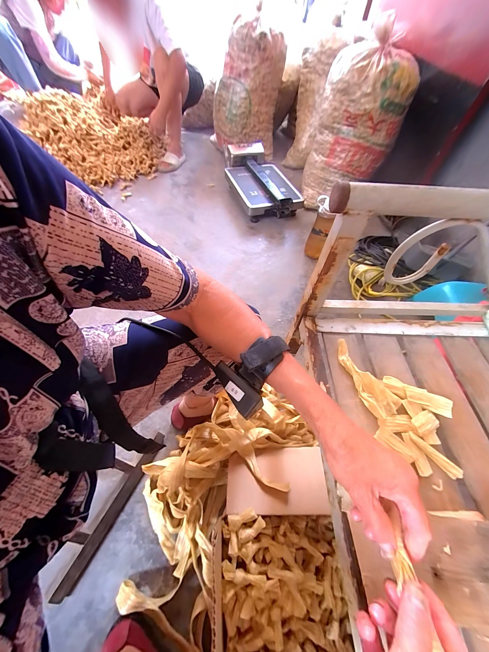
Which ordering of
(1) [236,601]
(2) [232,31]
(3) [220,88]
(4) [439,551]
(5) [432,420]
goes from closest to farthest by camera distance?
1. (4) [439,551]
2. (5) [432,420]
3. (1) [236,601]
4. (2) [232,31]
5. (3) [220,88]

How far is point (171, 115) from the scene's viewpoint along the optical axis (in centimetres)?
119.5

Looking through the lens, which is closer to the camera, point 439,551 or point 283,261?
point 439,551

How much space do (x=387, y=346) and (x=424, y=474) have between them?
0.192m

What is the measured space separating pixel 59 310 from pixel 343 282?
1008 mm

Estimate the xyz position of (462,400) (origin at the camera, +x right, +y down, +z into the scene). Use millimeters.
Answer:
(338, 115, 362)

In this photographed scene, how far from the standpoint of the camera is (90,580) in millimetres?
488

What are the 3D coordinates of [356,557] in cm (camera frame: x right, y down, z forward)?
(11.9, 24.6, 24.8)

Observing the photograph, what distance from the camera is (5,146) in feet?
0.442

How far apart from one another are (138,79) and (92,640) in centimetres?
201.1

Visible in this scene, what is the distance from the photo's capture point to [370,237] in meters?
1.102

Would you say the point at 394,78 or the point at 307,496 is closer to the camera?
the point at 307,496

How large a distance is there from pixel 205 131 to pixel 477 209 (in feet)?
5.493

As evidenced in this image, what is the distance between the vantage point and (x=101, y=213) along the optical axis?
0.599ft

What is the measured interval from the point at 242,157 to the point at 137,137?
2.105ft

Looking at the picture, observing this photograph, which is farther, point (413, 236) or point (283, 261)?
point (283, 261)

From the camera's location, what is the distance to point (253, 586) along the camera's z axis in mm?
374

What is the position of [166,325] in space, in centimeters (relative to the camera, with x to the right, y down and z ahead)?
(-11.3, -0.1, 33.7)

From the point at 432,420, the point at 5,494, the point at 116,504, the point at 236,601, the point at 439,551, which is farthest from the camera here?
the point at 116,504

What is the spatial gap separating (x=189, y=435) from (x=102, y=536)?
0.276m

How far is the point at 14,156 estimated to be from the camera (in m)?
0.137

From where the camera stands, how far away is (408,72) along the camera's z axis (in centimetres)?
103.0

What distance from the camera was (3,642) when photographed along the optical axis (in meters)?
0.204
